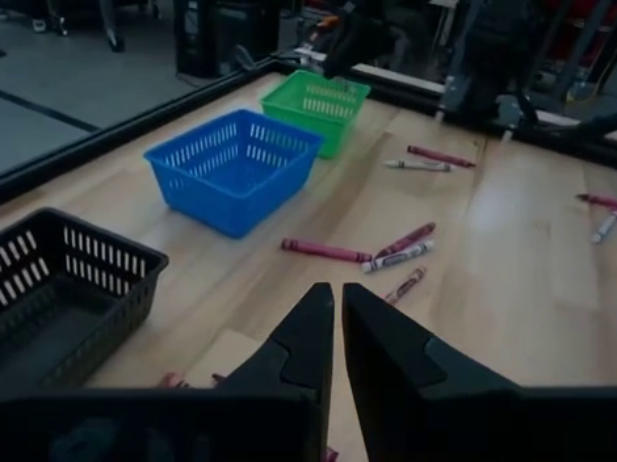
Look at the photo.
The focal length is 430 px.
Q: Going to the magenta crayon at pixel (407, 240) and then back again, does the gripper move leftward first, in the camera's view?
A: no
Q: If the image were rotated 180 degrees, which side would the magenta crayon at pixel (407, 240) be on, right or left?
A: left
